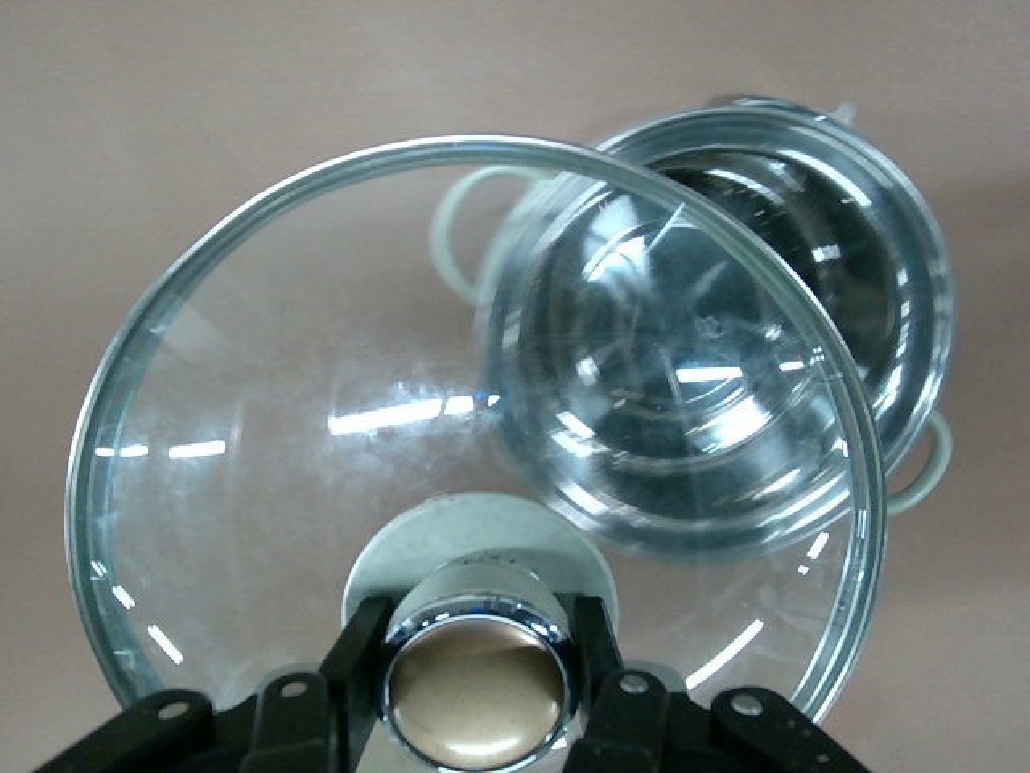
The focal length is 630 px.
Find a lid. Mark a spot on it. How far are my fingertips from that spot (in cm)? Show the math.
Where the fingertips would meet: pixel (480, 629), depth ≈ 16.4 cm
Lid: pixel (216, 414), depth ≈ 24.9 cm
Ahead = object depth − fingertip depth = 24.9 − 16.4 = 8.5 cm
Right of the fingertips ≈ -11.1 cm
Down from the fingertips ≈ -5.4 cm
Straight-line distance = √(ahead² + right² + down²) = √(8.5² + (-11.1)² + (-5.4)²) = 15.0 cm
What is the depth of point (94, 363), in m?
0.46
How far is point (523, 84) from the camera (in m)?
0.39
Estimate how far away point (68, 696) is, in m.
0.56
